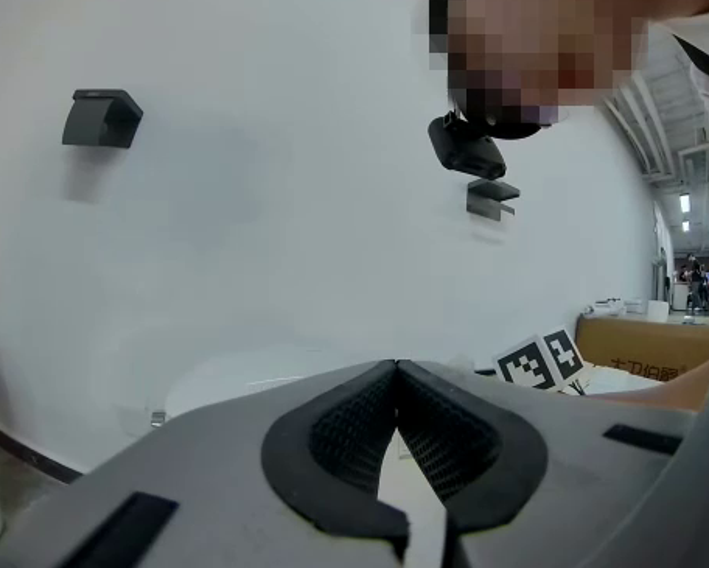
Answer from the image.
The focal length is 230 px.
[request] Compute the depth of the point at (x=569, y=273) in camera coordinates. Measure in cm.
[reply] The depth is 93.8 cm.
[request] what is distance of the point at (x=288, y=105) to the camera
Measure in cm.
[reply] Its depth is about 53.5 cm.
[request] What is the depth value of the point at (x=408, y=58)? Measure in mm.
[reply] Around 612 mm.
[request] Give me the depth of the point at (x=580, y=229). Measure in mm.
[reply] The camera is 973 mm from the point at (x=580, y=229).
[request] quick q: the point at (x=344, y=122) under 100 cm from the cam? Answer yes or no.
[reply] Yes.
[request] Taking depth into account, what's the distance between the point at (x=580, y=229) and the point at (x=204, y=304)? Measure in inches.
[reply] ~69.8 in
